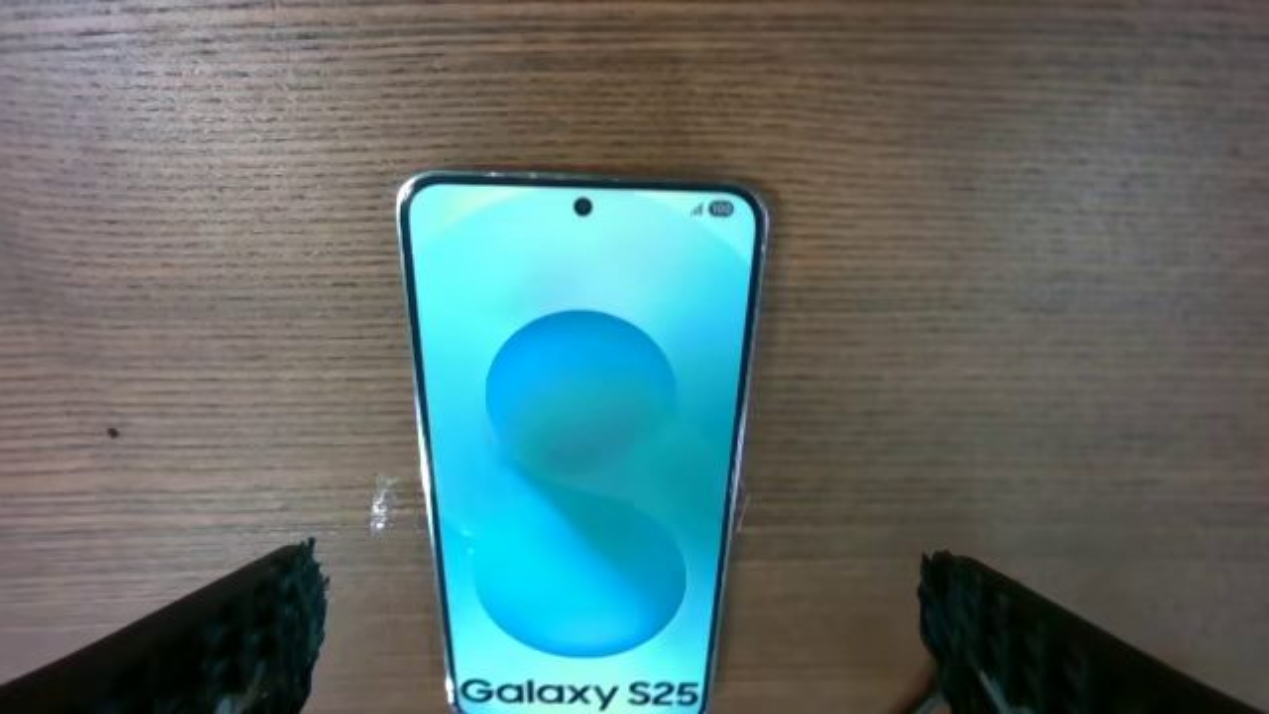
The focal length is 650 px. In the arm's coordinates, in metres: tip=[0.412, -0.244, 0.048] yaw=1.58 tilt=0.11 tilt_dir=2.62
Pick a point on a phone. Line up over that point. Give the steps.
Phone: pixel (583, 276)
Where the gripper would land: (620, 433)
Error right in the picture ~ -0.007 m
Error up in the picture ~ 0.036 m
Picture right, in the arm's axes = (cos(yaw), sin(yaw)) = (cos(1.58), sin(1.58)) = (-0.009, 1.000)
Picture up, in the arm's axes = (-sin(yaw), cos(yaw)) = (-1.000, -0.009)
Move = error right * picture right + error up * picture up = -0.007 * (-0.009, 1.000) + 0.036 * (-1.000, -0.009) = (-0.036, -0.007) m
Goal = tip + move = (0.412, -0.244) + (-0.036, -0.007) = (0.376, -0.251) m
Distance to move = sqrt((-0.036)**2 + (-0.007)**2) = 0.037 m
Already lined up (within 0.02 m)? 0.037 >= 0.02, so no
